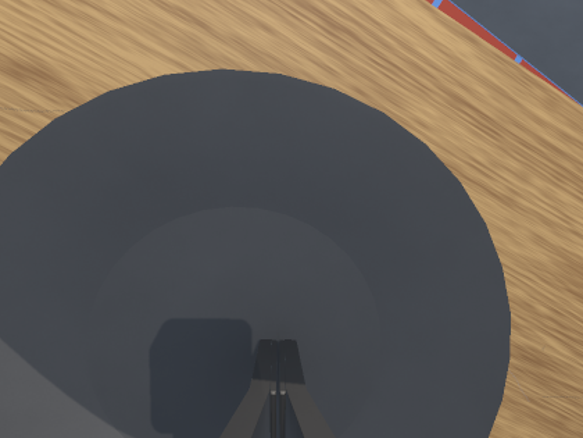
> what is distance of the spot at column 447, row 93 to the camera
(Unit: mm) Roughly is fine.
147
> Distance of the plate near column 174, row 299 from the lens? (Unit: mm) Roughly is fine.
139
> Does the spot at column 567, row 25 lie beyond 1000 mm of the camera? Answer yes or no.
no
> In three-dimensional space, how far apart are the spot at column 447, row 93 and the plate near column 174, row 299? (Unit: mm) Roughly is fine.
136
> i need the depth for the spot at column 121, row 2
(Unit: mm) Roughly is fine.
128
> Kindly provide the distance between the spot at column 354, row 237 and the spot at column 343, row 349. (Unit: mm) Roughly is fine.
49
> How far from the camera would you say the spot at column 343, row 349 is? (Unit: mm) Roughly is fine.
151
